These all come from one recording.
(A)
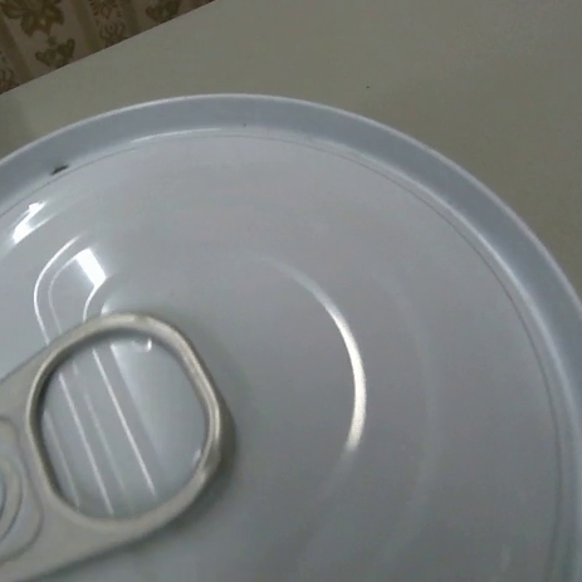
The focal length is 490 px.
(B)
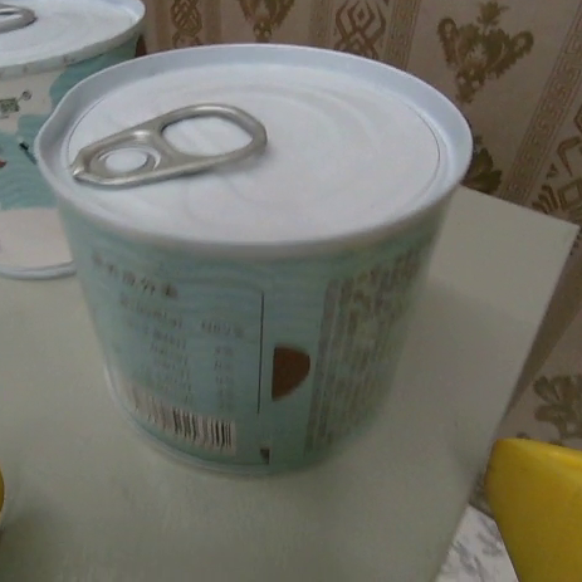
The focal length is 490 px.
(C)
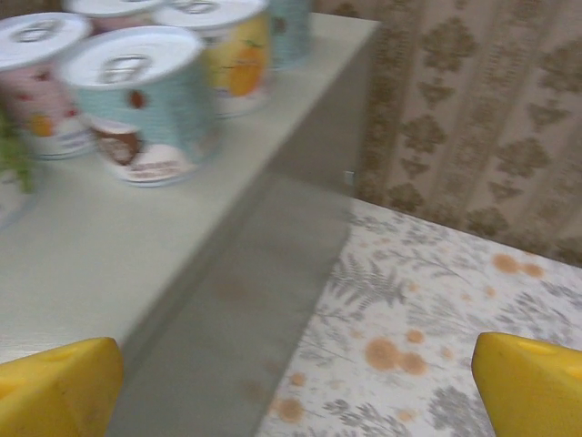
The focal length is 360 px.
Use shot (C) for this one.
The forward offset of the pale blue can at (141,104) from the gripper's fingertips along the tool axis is 11 cm.
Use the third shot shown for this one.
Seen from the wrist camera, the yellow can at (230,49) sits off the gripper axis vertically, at 7 cm up.
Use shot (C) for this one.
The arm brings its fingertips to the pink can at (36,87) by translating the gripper 14 cm to the left, 5 cm up and 14 cm forward.
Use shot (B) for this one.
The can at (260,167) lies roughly 6 cm from the fingertips.
